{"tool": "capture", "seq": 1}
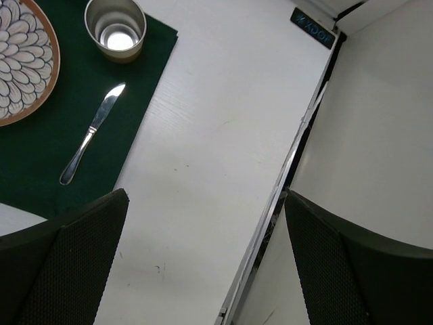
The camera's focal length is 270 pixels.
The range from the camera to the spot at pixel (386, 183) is 0.371 m.
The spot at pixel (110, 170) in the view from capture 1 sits 0.429 m from the camera.
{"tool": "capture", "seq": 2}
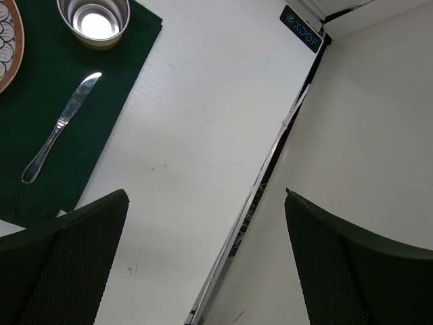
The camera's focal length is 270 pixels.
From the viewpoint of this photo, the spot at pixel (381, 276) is 0.062 m away.
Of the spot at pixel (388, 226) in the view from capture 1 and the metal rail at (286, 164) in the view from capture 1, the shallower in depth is the spot at pixel (388, 226) in the view from capture 1.
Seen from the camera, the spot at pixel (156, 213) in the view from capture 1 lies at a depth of 0.466 m.
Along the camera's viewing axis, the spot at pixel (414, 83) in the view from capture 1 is 0.390 m out.
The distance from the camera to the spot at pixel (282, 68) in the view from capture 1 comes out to 0.524 m.
